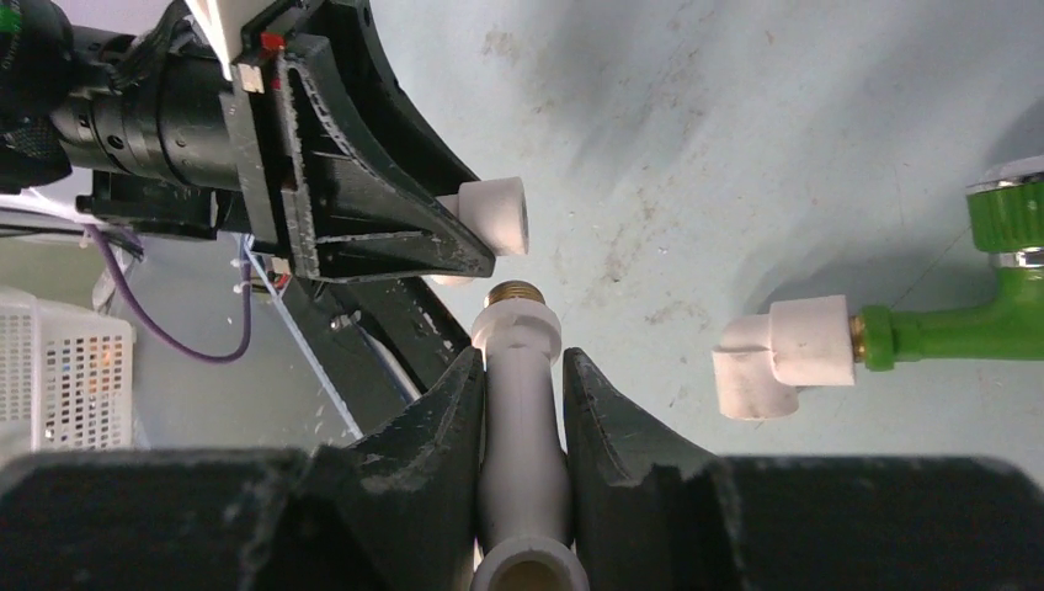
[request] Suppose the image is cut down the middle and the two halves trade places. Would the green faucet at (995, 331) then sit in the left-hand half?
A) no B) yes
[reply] B
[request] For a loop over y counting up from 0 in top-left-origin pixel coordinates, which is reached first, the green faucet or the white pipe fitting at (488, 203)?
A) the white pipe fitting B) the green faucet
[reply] A
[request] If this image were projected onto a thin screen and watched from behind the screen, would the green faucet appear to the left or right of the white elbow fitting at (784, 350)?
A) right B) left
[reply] B
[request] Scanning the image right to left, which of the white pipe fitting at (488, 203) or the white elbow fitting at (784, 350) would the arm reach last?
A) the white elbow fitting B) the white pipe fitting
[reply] B
